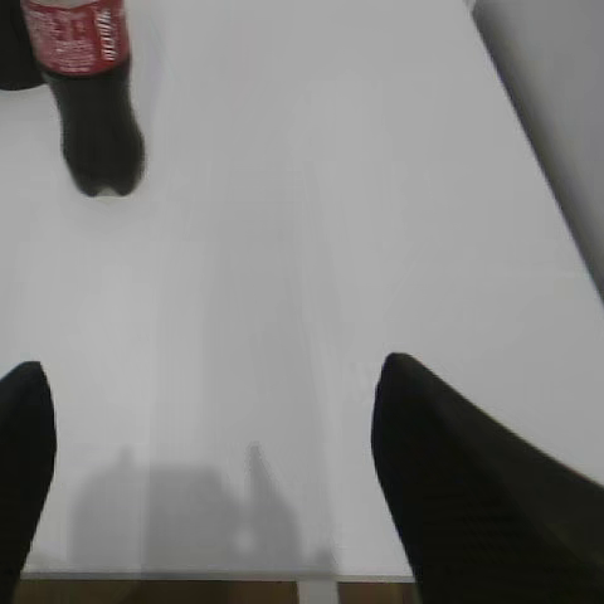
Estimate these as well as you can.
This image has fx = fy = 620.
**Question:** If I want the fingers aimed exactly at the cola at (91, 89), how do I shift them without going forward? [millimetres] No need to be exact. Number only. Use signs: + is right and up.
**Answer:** [-73, 21]

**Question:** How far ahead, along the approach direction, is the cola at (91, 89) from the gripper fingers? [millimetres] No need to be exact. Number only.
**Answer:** 302

